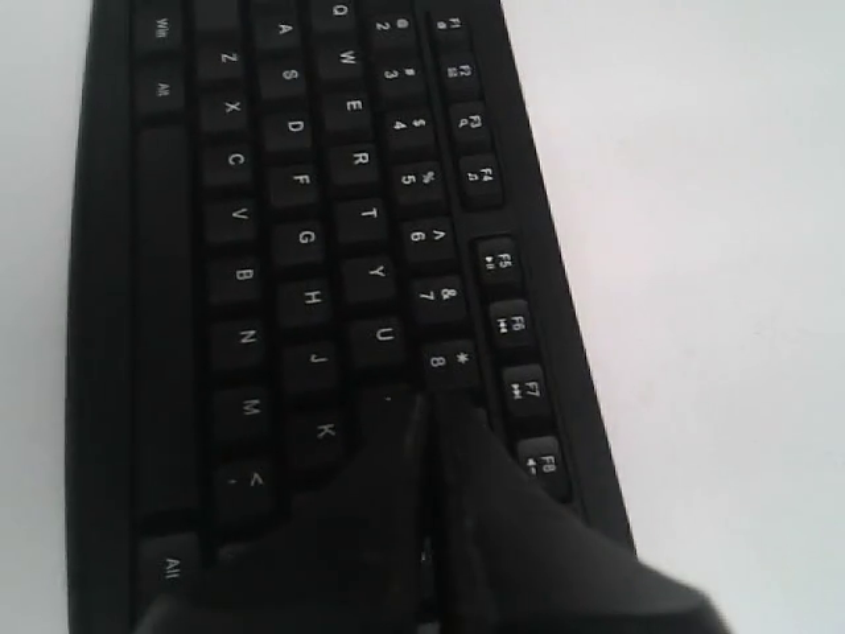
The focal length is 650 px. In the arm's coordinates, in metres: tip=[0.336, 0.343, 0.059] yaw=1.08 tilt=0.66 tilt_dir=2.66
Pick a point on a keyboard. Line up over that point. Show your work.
Keyboard: pixel (314, 241)
Where the gripper would land: (423, 479)
Gap right in the image ≈ -0.032 m
Gap up in the image ≈ 0.067 m
Image right, in the arm's axes = (cos(yaw), sin(yaw)) = (cos(1.08), sin(1.08)) = (0.471, 0.882)
Image up, in the arm's axes = (-sin(yaw), cos(yaw)) = (-0.882, 0.471)
Move = gap right · image right + gap up · image up = -0.032 · (0.471, 0.882) + 0.067 · (-0.882, 0.471) = (-0.074, 0.003) m
Target = tip + move = (0.336, 0.343) + (-0.074, 0.003) = (0.262, 0.346) m
Length of the move = √((-0.074)² + 0.003²) = 0.074 m
Already lined up (within 0.02 m)? 0.074 ≥ 0.02, so no
